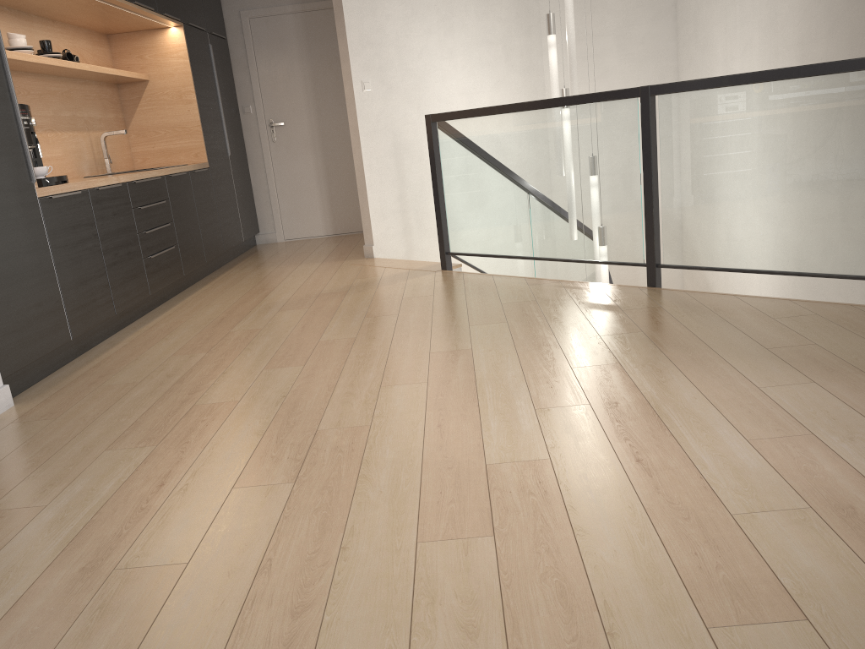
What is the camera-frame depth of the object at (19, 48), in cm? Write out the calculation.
Edges: (4, 47), (33, 48)
True size parallel to the image plane ≈ 16.2 cm
Size in the image = sqrt((33 - 4)^2 + (48 - 47)^2) = 29 px
Focal length ≈ 750 px
Distance = focal length * true size / size in the image = 750 * 16.2 / 29 = 419.0 cm
